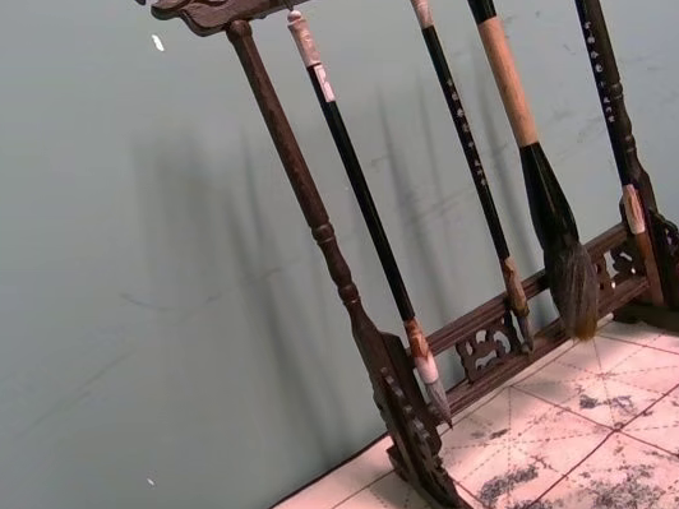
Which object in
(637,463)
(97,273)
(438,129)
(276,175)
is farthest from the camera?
(438,129)

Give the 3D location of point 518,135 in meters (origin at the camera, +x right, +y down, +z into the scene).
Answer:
(0.109, -0.072, 0.308)

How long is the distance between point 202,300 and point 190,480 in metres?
0.140

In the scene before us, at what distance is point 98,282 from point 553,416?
1.034 ft

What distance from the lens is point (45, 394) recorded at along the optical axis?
33.4 centimetres

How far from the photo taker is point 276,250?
1.247 feet

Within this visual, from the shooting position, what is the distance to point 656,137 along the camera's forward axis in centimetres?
49.7

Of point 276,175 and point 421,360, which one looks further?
point 276,175

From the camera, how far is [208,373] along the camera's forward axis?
1.225 feet

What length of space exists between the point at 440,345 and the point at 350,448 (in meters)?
0.160

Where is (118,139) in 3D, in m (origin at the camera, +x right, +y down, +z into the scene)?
(-0.148, -0.077, 0.330)

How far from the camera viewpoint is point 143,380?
0.357 m

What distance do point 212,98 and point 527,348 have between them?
0.879 ft

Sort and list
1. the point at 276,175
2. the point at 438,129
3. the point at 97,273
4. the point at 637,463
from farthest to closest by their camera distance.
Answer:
the point at 438,129
the point at 276,175
the point at 97,273
the point at 637,463

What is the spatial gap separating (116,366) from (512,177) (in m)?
0.355

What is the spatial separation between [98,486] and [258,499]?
12.1 cm

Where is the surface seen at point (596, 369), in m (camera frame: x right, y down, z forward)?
(0.178, 0.080, 0.351)

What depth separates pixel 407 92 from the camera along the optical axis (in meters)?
0.400

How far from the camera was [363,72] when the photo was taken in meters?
0.384

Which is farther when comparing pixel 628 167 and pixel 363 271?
pixel 363 271

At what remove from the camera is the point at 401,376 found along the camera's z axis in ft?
0.949

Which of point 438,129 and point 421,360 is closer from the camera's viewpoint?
point 421,360

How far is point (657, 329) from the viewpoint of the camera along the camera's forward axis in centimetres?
37.0
